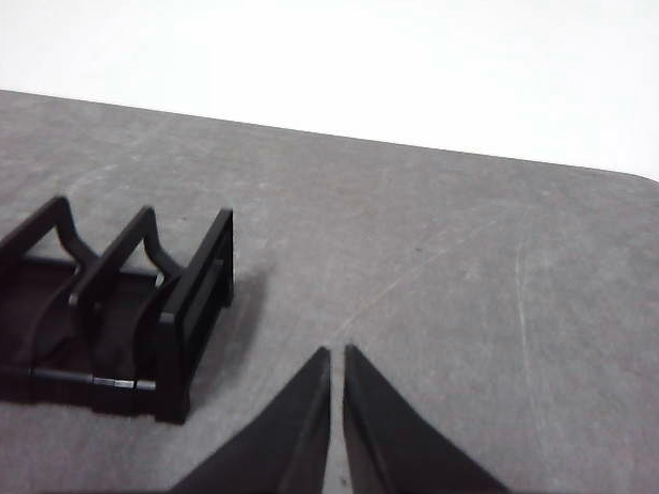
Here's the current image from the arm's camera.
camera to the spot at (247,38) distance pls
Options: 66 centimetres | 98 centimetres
66 centimetres
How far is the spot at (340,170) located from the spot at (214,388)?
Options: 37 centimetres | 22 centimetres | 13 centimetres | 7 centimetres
37 centimetres
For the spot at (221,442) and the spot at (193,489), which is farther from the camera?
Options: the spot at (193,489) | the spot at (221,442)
the spot at (221,442)
